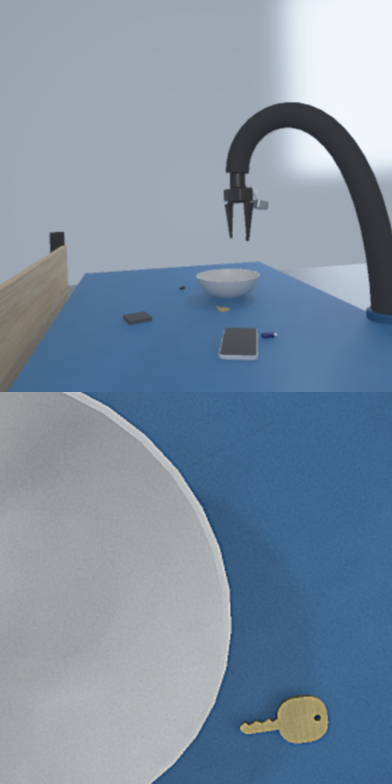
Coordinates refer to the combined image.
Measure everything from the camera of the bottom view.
Q: Next: depth of the key at pixel (x=295, y=720) minus depth of the point at (x=226, y=642).
A: The front-to-back separation from the point at (x=226, y=642) back to the key at pixel (x=295, y=720) is 71 mm.
Q: What depth does the camera see the point at (x=265, y=697) at?
A: From the lens, the point at (x=265, y=697) is about 283 mm away.
Q: Looking at this photo, what's the depth of the point at (x=318, y=464)?
A: Relative to the camera, the point at (x=318, y=464) sits at a depth of 253 mm.
Q: If I'm looking through this camera, how far away is the point at (x=334, y=416)?
A: The distance between the lens and the point at (x=334, y=416) is 247 mm.
Q: Find the real distance, not the image one, between the key at pixel (x=295, y=720) and the point at (x=334, y=416).
A: The distance from the key at pixel (x=295, y=720) to the point at (x=334, y=416) is 163 mm.
Q: Not the pixel distance, the real one: how far is the point at (x=318, y=464) from the point at (x=16, y=741)?
A: The real-world distance between the point at (x=318, y=464) and the point at (x=16, y=741) is approximately 208 mm.
Q: what depth is the point at (x=294, y=686) at
A: The point at (x=294, y=686) has a depth from the camera of 280 mm.
